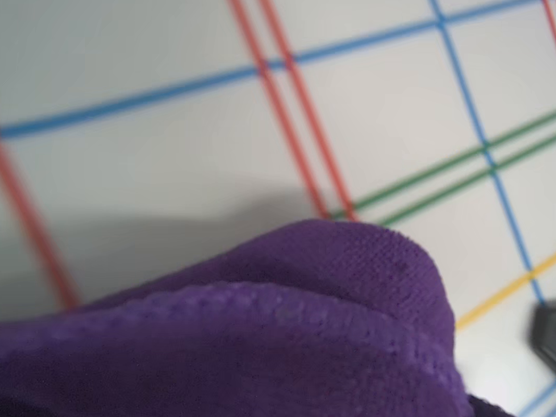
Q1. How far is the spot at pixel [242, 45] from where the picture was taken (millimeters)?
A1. Approximately 99 mm.

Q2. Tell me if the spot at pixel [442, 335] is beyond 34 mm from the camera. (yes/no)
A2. yes

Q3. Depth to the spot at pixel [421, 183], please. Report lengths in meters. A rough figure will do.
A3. 0.10 m from the camera.

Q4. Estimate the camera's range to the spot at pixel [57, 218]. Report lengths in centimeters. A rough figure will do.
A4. About 9 cm from the camera.

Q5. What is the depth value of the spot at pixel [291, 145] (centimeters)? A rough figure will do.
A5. Its depth is about 10 cm.

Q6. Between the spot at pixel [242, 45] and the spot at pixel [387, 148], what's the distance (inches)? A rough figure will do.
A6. They're about 2 in apart.

